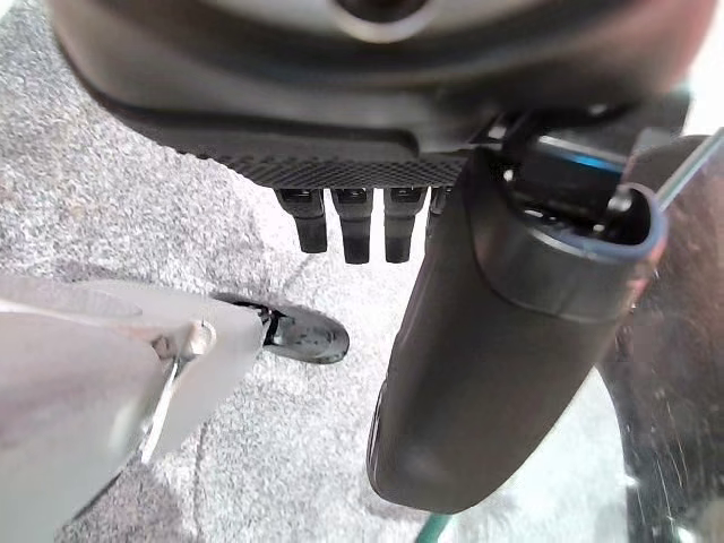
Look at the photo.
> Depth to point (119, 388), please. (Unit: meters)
0.162 meters
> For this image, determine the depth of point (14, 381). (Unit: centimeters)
11.9 centimeters
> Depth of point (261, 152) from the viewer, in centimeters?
6.5 centimeters
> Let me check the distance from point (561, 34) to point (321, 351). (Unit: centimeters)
46.0 centimeters
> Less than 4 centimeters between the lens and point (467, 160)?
no
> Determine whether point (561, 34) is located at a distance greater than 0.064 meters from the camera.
no
